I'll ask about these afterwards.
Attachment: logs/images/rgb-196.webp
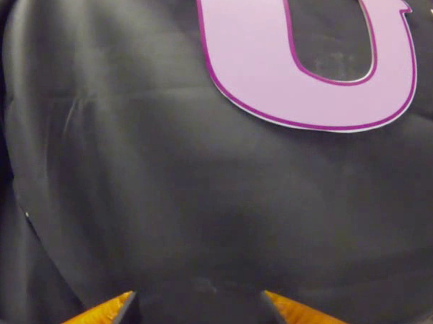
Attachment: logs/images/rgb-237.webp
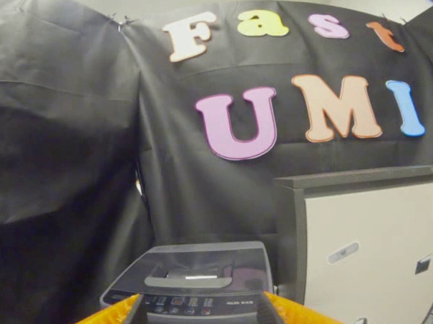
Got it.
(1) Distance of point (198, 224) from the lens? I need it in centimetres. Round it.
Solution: 32 centimetres.
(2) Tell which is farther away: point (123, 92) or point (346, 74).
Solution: Point (123, 92).
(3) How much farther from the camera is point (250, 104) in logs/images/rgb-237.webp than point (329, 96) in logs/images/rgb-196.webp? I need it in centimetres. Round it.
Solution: 6 centimetres.
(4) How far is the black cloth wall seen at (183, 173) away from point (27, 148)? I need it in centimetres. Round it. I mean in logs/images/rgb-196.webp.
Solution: 22 centimetres.
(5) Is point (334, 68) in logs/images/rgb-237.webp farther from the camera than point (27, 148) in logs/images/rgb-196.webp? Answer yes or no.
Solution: Yes.
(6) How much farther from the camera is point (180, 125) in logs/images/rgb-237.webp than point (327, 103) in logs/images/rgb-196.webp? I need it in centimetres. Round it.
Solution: 8 centimetres.
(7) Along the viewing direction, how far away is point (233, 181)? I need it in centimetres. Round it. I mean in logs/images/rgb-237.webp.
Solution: 32 centimetres.
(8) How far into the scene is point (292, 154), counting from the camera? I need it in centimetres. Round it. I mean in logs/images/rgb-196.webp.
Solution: 30 centimetres.
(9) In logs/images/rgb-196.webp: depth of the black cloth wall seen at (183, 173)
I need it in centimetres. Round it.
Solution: 32 centimetres.
